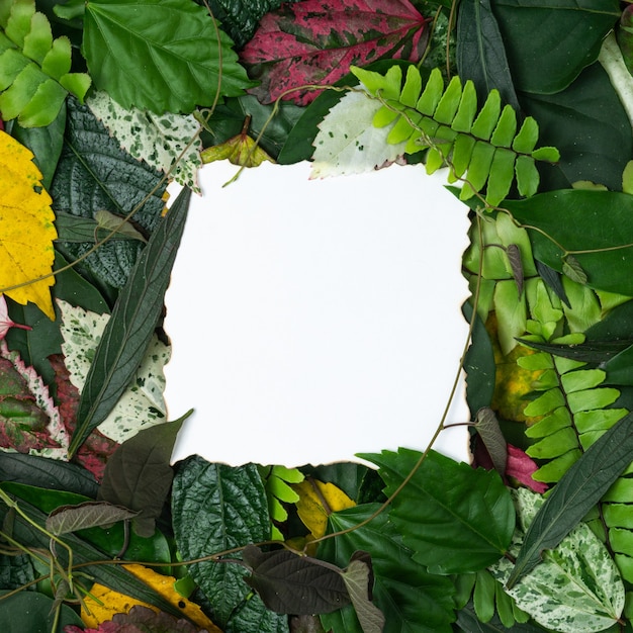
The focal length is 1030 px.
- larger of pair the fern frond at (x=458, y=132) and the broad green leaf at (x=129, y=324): broad green leaf
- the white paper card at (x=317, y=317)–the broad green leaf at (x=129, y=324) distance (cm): 8.3
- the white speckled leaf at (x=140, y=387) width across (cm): 4.2
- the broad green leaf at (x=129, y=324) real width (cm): 1.9
